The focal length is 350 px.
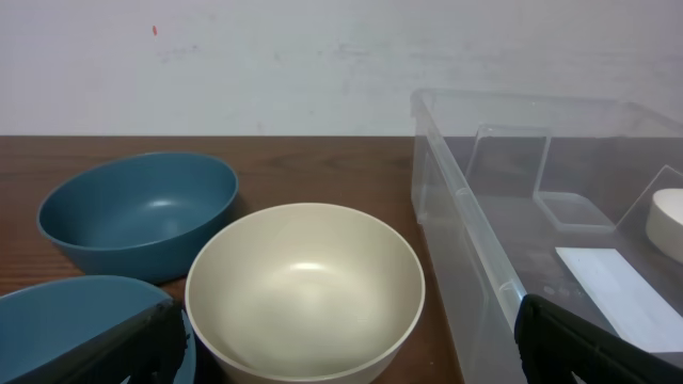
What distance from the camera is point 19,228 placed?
0.369 metres

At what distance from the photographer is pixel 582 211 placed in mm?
439

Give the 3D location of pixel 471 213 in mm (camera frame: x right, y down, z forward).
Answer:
(74, 12, 202)

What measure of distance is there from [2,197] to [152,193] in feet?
0.612

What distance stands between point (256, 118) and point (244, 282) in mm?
368

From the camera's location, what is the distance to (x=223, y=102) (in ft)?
1.892

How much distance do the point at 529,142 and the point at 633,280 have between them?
7.31 inches

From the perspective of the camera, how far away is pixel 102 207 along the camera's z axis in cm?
36.8

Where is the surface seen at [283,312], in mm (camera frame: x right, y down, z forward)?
(-52, 102, 296)

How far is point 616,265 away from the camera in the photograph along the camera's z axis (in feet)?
1.181

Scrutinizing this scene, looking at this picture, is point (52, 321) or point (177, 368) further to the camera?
point (52, 321)

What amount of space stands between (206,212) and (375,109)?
345mm

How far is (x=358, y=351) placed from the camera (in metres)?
0.269

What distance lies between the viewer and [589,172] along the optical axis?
44.4 cm

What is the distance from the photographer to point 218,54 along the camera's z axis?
53.7 cm

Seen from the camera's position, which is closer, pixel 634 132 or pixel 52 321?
pixel 52 321

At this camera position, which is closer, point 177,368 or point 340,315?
point 177,368

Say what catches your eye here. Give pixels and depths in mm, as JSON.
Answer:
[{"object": "cream bowl", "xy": [304, 288], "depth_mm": 319}]
